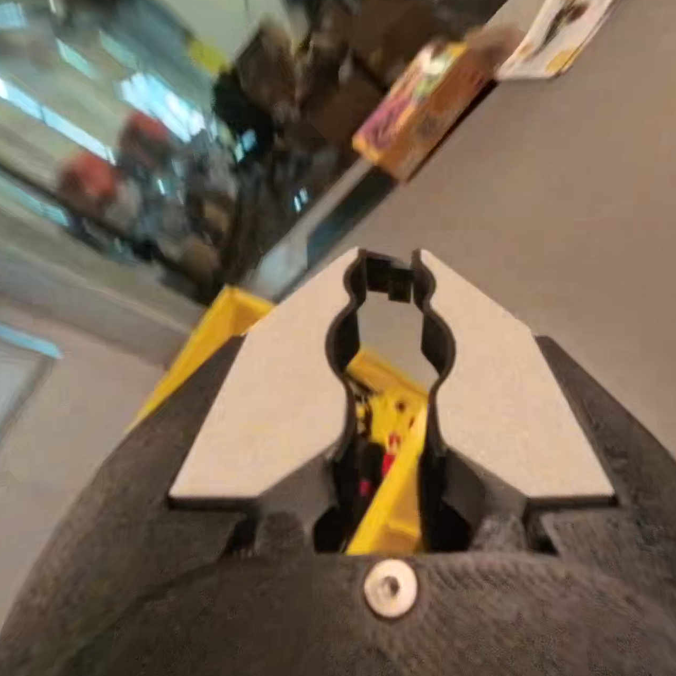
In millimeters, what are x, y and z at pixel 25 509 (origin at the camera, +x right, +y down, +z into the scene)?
(-1548, 842, 2543)

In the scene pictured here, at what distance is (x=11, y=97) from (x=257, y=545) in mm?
6211

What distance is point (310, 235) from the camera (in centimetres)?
65.9

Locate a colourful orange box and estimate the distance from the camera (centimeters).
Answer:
(418, 108), 44.2 centimeters

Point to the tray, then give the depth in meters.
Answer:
(228,317), 0.449 meters

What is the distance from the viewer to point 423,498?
227mm

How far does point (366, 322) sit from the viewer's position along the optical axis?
1.344 ft

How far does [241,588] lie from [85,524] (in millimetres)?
28

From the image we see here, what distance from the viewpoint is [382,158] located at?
1.524 ft

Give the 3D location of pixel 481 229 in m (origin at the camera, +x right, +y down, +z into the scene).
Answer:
(0.123, -0.094, 0.336)

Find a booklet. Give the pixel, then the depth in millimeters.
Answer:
(569, 20), 362 millimeters

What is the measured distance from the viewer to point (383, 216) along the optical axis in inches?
19.28

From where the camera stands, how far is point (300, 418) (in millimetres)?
79

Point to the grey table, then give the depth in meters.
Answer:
(658, 284), 0.201 meters

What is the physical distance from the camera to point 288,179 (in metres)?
4.135

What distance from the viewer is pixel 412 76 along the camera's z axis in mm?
501
